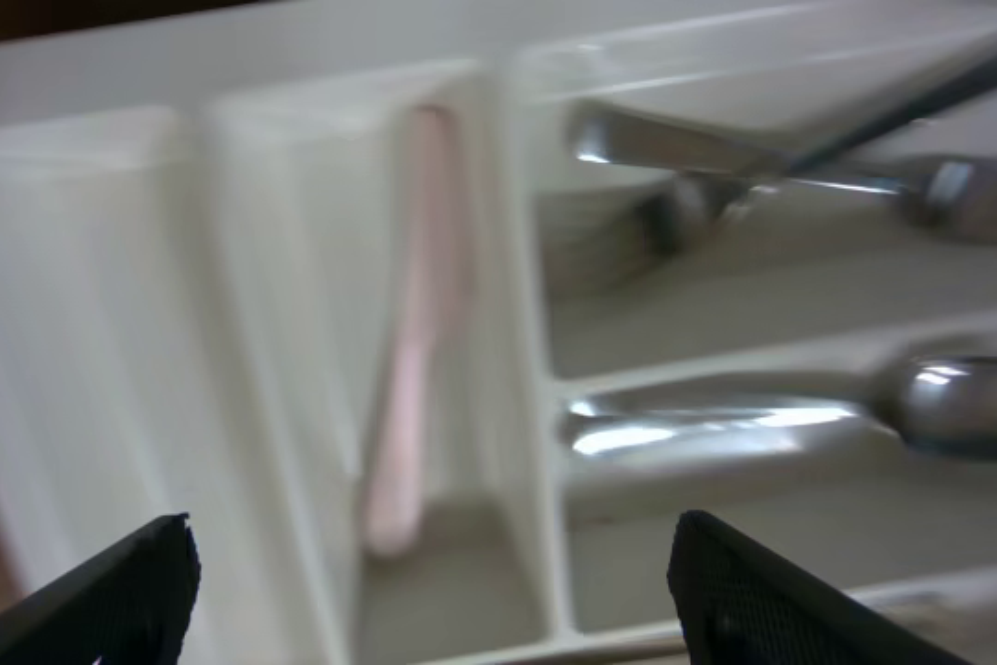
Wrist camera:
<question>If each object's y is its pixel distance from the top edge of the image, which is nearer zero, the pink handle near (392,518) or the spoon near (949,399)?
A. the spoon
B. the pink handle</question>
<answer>A</answer>
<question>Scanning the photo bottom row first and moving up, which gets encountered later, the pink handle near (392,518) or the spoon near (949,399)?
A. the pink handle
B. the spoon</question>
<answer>B</answer>
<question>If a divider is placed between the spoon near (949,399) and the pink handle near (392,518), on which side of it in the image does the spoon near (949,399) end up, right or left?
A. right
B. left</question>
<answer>A</answer>
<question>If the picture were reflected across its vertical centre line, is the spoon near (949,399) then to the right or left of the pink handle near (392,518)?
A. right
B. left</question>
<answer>B</answer>
